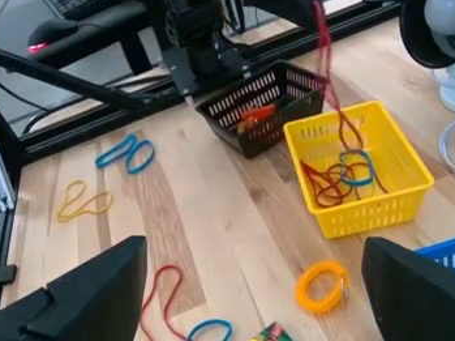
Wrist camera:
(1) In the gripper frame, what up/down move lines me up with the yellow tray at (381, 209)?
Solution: You'd move 11.0 cm down.
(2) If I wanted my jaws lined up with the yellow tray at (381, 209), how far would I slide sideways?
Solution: My estimate is 14.5 cm right.
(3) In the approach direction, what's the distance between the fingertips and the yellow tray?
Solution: Around 26.7 cm to go.
